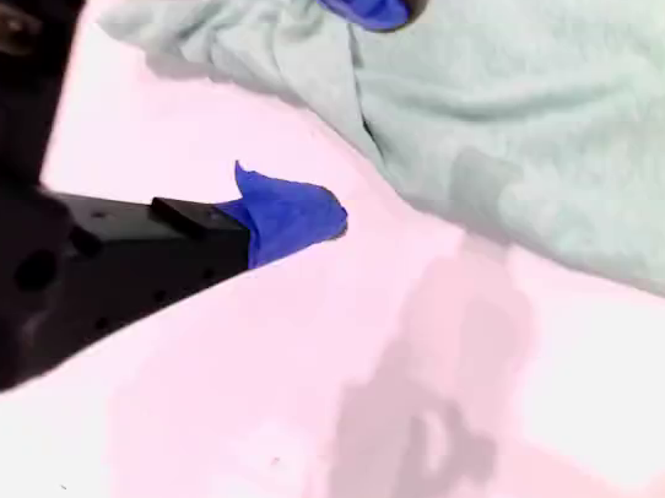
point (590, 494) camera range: 0.116 metres
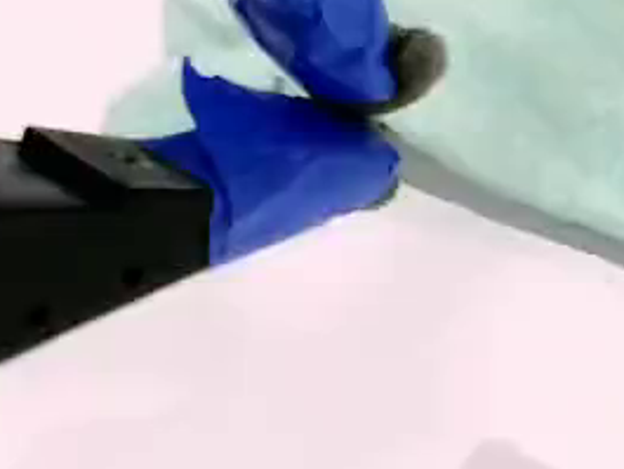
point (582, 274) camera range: 0.152 metres
